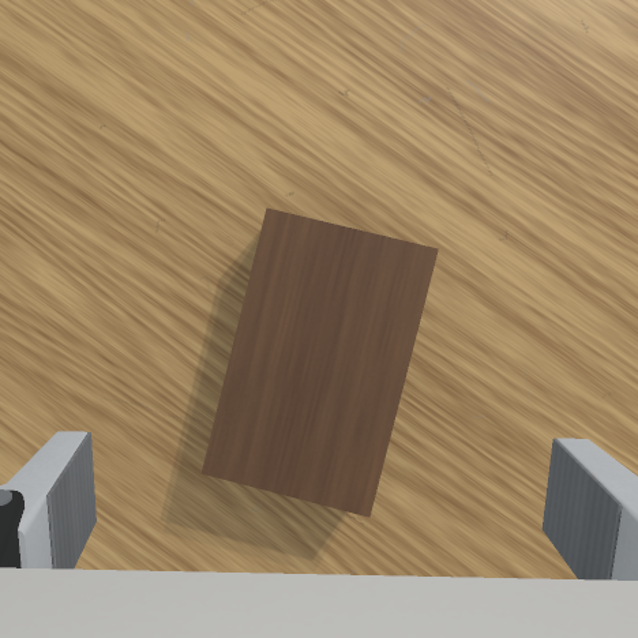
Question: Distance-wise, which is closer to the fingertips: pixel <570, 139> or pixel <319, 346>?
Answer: pixel <319, 346>

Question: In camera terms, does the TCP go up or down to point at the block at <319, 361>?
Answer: up

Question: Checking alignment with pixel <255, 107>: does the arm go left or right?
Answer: left

